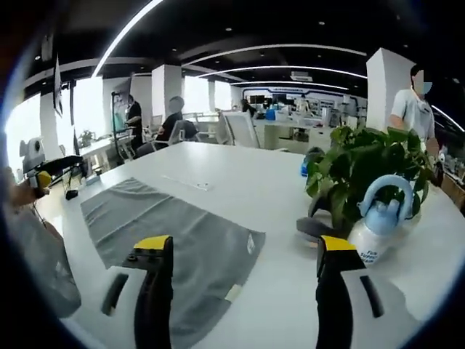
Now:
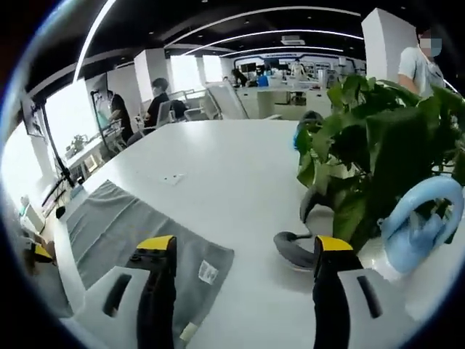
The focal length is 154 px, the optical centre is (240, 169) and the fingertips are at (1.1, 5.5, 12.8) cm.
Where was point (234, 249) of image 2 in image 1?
[265, 232]
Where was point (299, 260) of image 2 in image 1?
[317, 231]
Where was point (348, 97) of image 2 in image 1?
[341, 139]
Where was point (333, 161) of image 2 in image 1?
[330, 178]
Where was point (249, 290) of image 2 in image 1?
[279, 258]
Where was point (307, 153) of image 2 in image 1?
[314, 176]
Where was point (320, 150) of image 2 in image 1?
[323, 171]
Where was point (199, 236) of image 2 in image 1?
[236, 224]
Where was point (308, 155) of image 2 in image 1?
[314, 177]
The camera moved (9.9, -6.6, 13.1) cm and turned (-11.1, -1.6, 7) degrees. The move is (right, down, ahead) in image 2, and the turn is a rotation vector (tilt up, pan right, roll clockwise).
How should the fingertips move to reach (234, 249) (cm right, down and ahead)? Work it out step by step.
Same point in image 1: (265, 232)
Lens distortion: small
Corrected for the turn = (265, 232) rotated by (11.1, 1.6, -7) degrees = (273, 196)
Parallax in y = 196 - 249 = -53 px
Pixels from centre = 196 - 169 = 27 px
Depth = (focal length * move down - pixels from centre * move ahead) / parallax = (154 * (-6.6) - 27 * 13.1) / (-53) = (-1016.4 - 353.7) / (-53) = -1370.1 / (-53) = 25.9 cm
Right of the camera ~ -1.0 cm
Down from the camera ~ 14.8 cm
Offset = (right, down, depth) - fingertips = (-1.0, 14.8, 25.9) - (1.1, 5.5, 12.8) = (-2.1, 9.3, 13.1) cm
Is that point where the fingertips would close? no
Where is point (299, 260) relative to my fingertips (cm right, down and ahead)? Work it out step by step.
Same point in image 1: (317, 231)
Lens distortion: too large to triangulate
Depth ~ 16.0 cm
Right of the camera ~ 7.5 cm
Down from the camera ~ 11.6 cm
Offset = (right, down, depth) - fingertips = (7.5, 11.6, 16.0) - (1.1, 5.5, 12.8) = (6.4, 6.1, 3.2) cm
Is that point where the fingertips would close? no
